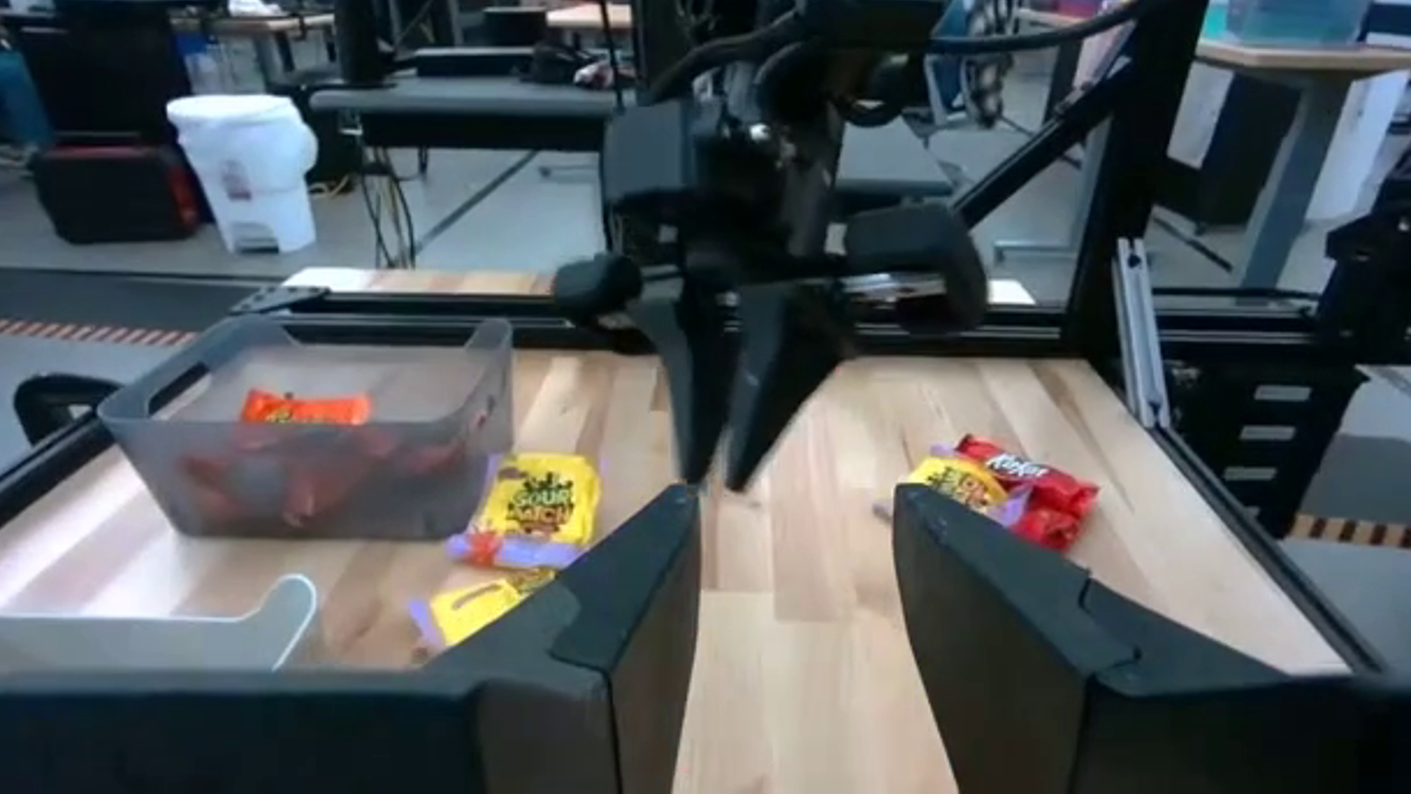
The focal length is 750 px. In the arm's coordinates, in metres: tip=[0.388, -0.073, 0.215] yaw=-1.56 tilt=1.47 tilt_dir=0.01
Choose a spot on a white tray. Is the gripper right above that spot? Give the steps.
White tray: pixel (82, 646)
Spot straight below the gripper: below the image
Gap right in the image ≈ -0.266 m
Gap up in the image ≈ 0.134 m
Image right, in the arm's axes = (cos(yaw), sin(yaw)) = (cos(-1.56), sin(-1.56)) = (0.011, -1.000)
Image up, in the arm's axes = (-sin(yaw), cos(yaw)) = (1.000, 0.011)
Move = gap right × image right + gap up × image up = -0.266 × (0.011, -1.000) + 0.134 × (1.000, 0.011) = (0.131, 0.267) m
Goal = tip + move = (0.388, -0.073) + (0.131, 0.267) = (0.519, 0.194) m
Length of the move = √(0.131² + 0.267²) = 0.297 m
Lined up (within 0.02 m)? 0.297 ≥ 0.02, so no
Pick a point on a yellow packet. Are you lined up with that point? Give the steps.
Yellow packet: pixel (530, 535)
Spot straight below the gripper: below the image
Gap right in the image ≈ -0.113 m
Gap up in the image ≈ 0.247 m
Image right, in the arm's axes = (cos(yaw), sin(yaw)) = (cos(-1.56), sin(-1.56)) = (0.011, -1.000)
Image up, in the arm's axes = (-sin(yaw), cos(yaw)) = (1.000, 0.011)
Move = gap right × image right + gap up × image up = -0.113 × (0.011, -1.000) + 0.247 × (1.000, 0.011) = (0.246, 0.116) m
Goal = tip + move = (0.388, -0.073) + (0.246, 0.116) = (0.634, 0.043) m
Length of the move = √(0.246² + 0.116²) = 0.272 m
Lined up (within 0.02 m)? 0.272 ≥ 0.02, so no
